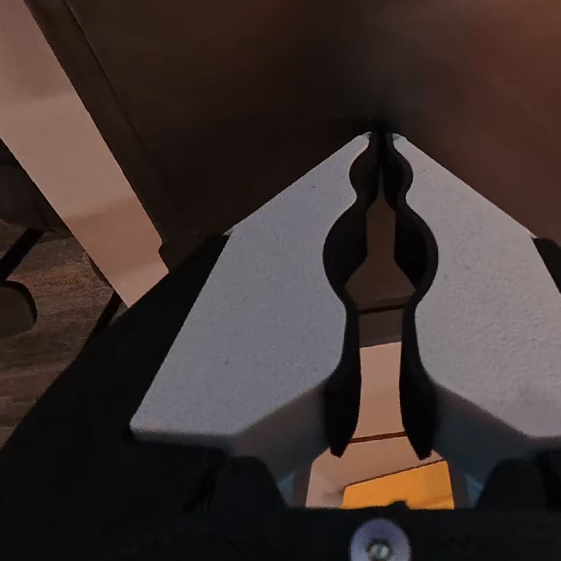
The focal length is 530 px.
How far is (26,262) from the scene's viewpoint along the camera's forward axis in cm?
164.5

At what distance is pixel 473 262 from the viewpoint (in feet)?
0.280

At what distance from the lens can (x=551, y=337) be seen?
2.85 inches

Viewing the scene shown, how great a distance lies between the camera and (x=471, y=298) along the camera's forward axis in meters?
0.080

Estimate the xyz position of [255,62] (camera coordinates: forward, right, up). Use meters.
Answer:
(0.135, -0.005, 0.058)

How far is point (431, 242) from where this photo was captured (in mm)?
91

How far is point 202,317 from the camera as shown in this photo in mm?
84

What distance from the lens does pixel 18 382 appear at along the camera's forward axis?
6.793ft

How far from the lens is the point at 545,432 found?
0.063 m

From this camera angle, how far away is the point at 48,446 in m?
0.073
